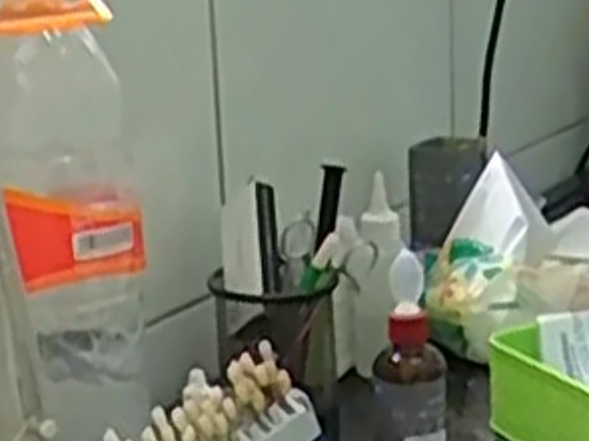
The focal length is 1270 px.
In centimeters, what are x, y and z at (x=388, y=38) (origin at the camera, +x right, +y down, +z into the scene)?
(8.1, -15.6, 109.4)

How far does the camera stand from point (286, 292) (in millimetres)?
863

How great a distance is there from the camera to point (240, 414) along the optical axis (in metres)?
0.68

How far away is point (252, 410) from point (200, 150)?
36.1 cm

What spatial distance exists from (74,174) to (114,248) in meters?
0.04

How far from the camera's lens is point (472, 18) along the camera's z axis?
4.311 ft

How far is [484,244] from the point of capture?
3.162ft

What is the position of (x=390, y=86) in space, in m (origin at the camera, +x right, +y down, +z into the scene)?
(0.086, -0.120, 1.141)

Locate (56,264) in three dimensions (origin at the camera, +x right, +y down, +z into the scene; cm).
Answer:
(-12.1, 2.3, 65.7)

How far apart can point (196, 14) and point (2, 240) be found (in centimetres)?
41.9

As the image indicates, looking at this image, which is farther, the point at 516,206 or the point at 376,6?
the point at 376,6

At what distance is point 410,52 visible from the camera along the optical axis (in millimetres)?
1178

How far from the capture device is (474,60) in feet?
4.34

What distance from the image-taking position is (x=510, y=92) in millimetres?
1972

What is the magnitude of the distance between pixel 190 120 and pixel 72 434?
358 millimetres

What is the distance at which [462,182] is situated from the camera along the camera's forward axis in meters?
1.10

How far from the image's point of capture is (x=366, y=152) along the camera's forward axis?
43.39 inches

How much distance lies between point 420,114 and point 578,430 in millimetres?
612

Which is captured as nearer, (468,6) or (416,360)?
(416,360)

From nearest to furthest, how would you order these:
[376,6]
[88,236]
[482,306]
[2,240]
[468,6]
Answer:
[2,240], [88,236], [482,306], [376,6], [468,6]

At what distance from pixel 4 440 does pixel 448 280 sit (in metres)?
0.41

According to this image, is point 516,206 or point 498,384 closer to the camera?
point 498,384

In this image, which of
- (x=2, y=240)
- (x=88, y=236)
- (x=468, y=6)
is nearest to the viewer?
(x=2, y=240)
